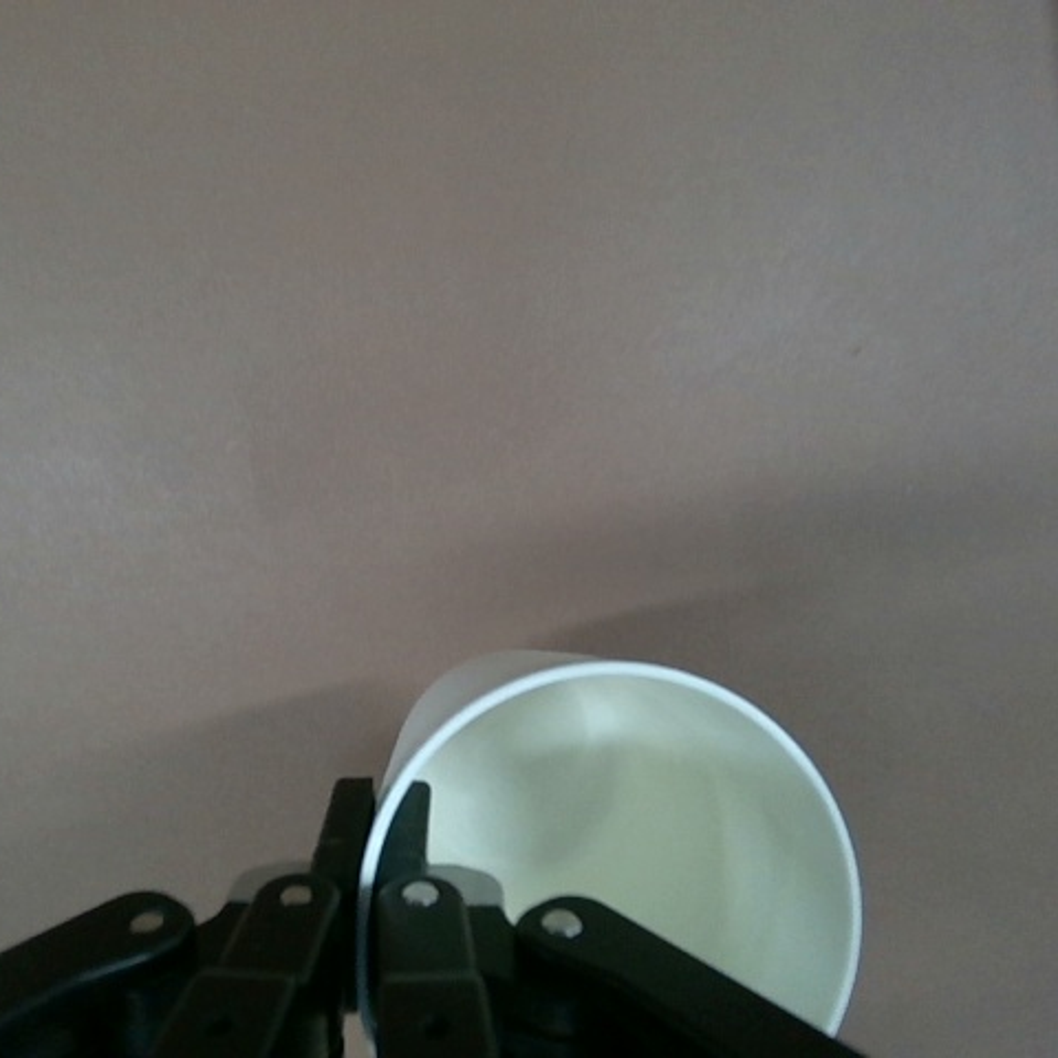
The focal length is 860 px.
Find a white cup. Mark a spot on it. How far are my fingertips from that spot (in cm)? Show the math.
Where the fingertips would meet: at (378, 861), depth ≈ 16.4 cm
White cup: at (624, 783), depth ≈ 20.2 cm
Forward = object depth - fingertip depth = 20.2 - 16.4 = 3.8 cm
Right of the fingertips ≈ 5.6 cm
Down from the fingertips ≈ -0.4 cm
Total distance = √(forward² + right² + down²) = √(3.8² + 5.6² + (-0.4)²) = 6.8 cm
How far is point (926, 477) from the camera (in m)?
0.283
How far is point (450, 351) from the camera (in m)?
0.275
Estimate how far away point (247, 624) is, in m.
0.274
